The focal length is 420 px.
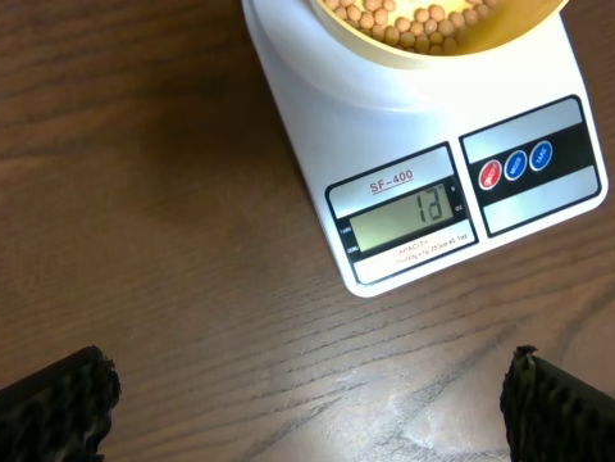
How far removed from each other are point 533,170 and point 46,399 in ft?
0.73

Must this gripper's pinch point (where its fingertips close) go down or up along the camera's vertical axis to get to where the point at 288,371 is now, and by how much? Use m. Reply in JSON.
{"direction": "down", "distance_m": 0.044}

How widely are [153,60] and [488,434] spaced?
279 mm

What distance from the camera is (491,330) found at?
233mm

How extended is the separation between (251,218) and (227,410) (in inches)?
4.17

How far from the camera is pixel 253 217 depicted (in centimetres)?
22.7

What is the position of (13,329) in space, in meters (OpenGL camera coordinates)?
(-0.158, -0.053, -0.223)

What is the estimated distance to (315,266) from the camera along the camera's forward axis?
0.750 feet

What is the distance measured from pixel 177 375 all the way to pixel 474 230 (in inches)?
6.97

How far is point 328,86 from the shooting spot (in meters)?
0.19

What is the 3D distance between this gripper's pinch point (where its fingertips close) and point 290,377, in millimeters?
143

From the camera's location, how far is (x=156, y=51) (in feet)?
0.73

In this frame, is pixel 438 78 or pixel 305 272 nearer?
pixel 438 78

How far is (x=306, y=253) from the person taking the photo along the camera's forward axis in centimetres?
22.8

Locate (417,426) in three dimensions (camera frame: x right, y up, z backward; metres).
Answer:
(0.062, -0.110, -0.233)

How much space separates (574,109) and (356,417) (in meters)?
0.20

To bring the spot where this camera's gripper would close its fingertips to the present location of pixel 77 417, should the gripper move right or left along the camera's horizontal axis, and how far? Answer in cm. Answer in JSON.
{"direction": "left", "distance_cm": 4.8}

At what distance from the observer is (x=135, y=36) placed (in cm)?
22.3

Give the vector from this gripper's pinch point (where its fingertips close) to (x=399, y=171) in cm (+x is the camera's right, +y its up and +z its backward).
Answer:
(4.5, 6.4, -11.2)

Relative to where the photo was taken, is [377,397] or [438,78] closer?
[438,78]

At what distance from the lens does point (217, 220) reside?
0.23 m

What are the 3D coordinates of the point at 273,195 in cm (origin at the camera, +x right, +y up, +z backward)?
(-1.8, 1.9, -22.7)

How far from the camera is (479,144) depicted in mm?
209

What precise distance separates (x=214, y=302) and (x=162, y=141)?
91mm

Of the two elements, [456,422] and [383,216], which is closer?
[383,216]
